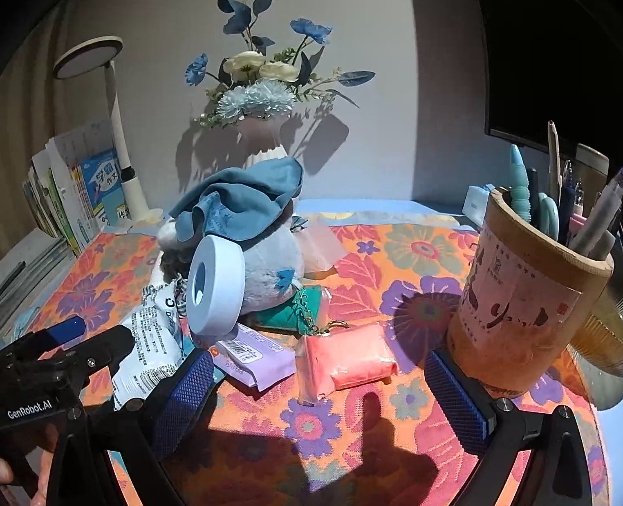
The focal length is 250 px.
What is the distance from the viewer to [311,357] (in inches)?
6.31

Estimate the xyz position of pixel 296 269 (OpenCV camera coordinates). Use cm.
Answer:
(-1.1, 1.2, 17.7)

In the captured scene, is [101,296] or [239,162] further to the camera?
[239,162]

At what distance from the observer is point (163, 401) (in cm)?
6.1

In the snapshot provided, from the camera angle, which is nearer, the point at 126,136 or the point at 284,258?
the point at 284,258

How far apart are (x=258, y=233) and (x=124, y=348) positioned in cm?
12.0

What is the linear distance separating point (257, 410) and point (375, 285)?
15.8 centimetres

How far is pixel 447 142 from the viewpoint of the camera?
40.1cm

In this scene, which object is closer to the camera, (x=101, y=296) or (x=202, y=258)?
(x=202, y=258)

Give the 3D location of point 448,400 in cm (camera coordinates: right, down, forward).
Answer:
(5.2, 5.5, 7.3)

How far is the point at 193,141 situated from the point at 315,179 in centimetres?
28.3

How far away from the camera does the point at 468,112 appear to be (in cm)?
35.4

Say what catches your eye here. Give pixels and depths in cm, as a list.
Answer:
- grey plush (273, 266): 16.7 cm
- pink pack (351, 364): 14.5 cm
- lilac pack (253, 356): 14.5 cm
- pen pot (522, 307): 9.3 cm

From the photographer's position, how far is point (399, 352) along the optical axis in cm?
17.2

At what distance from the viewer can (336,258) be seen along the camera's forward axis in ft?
0.810

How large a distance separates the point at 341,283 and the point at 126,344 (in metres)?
0.198

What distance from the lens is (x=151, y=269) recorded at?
304mm

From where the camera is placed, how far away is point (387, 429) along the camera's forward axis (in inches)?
4.82
